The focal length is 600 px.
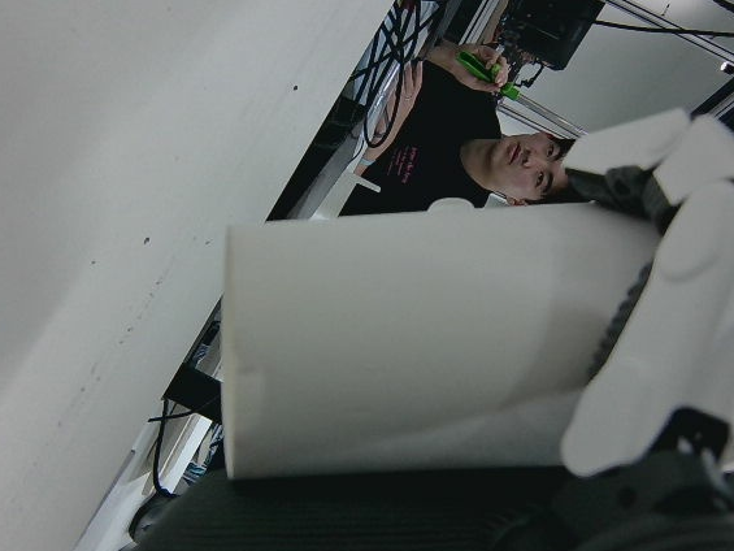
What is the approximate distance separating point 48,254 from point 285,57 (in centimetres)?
18.4

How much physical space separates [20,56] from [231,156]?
0.580ft

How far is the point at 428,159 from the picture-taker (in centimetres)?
143.5

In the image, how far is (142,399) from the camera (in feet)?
1.29

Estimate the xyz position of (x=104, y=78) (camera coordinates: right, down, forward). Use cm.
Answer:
(-8.7, -6.6, 20.2)

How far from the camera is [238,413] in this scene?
109 millimetres

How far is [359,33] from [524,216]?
1.255 ft

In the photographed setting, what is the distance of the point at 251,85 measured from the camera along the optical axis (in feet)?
1.05

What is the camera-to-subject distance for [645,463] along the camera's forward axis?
0.08m

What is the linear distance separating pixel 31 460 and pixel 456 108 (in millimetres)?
1325

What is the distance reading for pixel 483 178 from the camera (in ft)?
4.66

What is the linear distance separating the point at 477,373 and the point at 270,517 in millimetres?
42

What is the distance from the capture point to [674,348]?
82 mm

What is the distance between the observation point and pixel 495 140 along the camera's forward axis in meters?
1.42

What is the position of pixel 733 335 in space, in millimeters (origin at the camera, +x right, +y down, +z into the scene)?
(49, 8, 79)

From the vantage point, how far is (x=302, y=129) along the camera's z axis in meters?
0.44

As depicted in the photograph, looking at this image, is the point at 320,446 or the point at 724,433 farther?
the point at 320,446

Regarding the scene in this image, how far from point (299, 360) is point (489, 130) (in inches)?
56.75

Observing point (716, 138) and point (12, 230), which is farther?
point (12, 230)

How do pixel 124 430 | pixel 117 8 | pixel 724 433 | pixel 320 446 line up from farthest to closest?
pixel 124 430 > pixel 117 8 > pixel 320 446 > pixel 724 433

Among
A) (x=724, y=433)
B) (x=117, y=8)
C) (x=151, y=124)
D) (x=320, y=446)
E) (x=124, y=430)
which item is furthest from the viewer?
(x=124, y=430)

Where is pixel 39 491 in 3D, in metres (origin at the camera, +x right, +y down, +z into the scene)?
(-0.167, 0.111, 0.311)

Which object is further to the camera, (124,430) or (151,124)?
(124,430)
